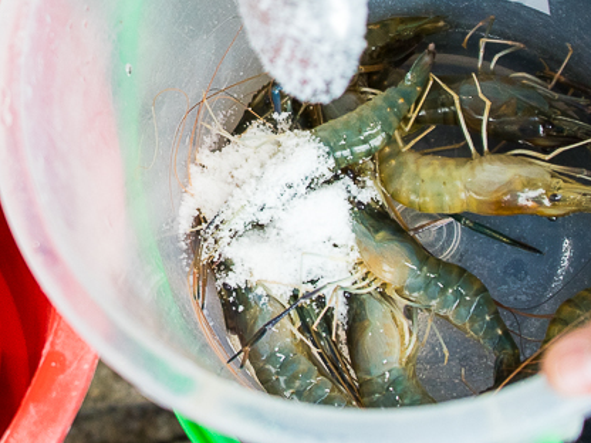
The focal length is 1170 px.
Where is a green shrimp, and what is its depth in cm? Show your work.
Pixel: (434, 286)
Edge pixels: (351, 215), (519, 357)
Span in pixels = √((519 − 351)² + (357 − 215)²) = 220 px
Actual span ≈ 8.4 cm
Depth = focal length × actual span ÷ span in pixels = 1170 × 8.4 ÷ 220 = 44.7 cm
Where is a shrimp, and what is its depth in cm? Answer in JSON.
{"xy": [499, 186], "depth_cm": 44.9}
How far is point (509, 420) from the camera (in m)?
0.29
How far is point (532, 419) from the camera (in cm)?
28.5
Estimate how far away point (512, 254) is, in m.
0.48
